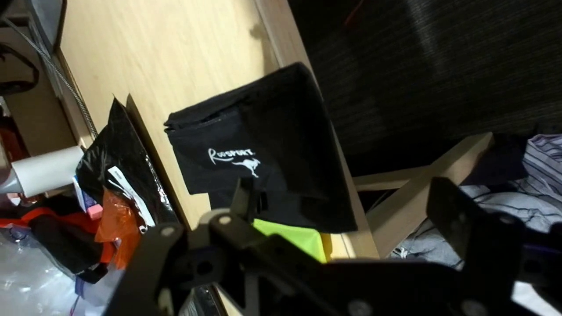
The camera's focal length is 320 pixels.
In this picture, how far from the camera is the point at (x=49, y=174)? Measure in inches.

Approx. 22.3 in.

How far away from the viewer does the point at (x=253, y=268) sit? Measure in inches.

Approx. 3.6 in.

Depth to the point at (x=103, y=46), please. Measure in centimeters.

Approx. 41.6 cm.

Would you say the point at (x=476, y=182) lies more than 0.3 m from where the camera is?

Yes.

